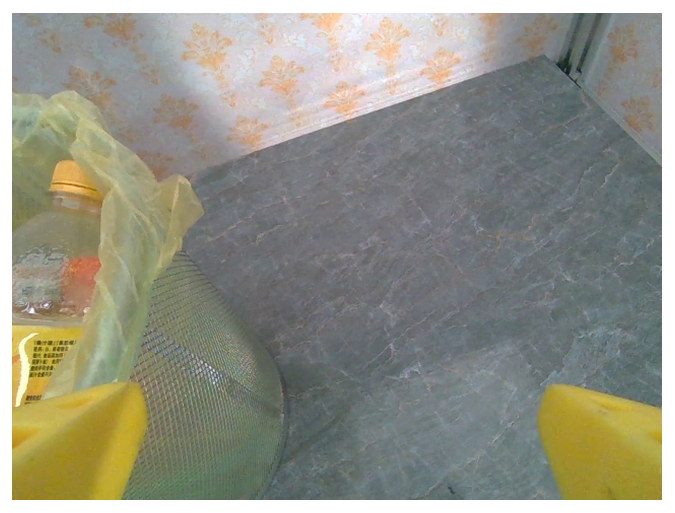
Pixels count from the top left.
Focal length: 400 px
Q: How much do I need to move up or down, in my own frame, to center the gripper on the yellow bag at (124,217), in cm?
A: 1.8 centimetres up
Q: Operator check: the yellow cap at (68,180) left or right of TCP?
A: Left
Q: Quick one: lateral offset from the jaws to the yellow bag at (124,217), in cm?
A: 8.4 centimetres left
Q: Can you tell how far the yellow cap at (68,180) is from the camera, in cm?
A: 20.5 centimetres
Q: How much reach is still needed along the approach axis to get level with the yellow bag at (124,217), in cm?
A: 7.4 centimetres
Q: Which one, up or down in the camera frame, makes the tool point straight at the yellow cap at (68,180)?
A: Up
